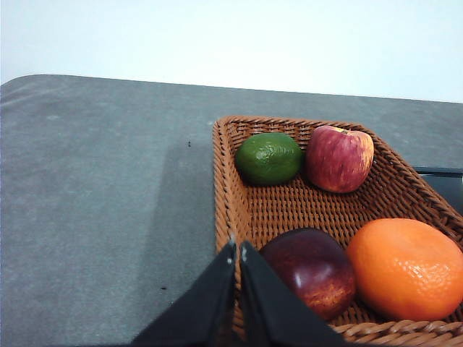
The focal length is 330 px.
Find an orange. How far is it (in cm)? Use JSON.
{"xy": [407, 265], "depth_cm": 20.8}
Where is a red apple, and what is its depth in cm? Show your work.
Position in the image: (338, 153)
Opposite edges: (306, 154), (370, 166)
Span in the image = √((370 − 306)² + (166 − 154)²) = 65 px
Physical span ≈ 6.6 cm
Distance = focal length × physical span ÷ span in the image = 330 × 6.6 ÷ 65 = 33.5 cm
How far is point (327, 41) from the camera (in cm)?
69.0
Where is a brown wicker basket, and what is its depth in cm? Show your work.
Position in the image: (253, 213)
Opposite edges: (214, 183), (423, 180)
Span in the image = √((423 − 214)² + (183 − 180)²) = 209 px
Physical span ≈ 19.7 cm
Distance = focal length × physical span ÷ span in the image = 330 × 19.7 ÷ 209 = 31.1 cm
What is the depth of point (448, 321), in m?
0.22
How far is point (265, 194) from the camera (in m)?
0.36
